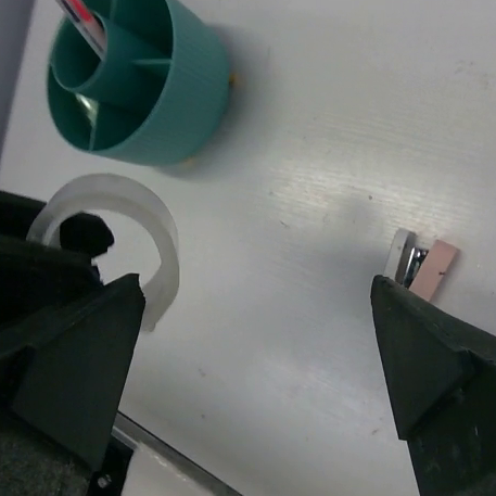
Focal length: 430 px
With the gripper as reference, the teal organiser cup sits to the left.
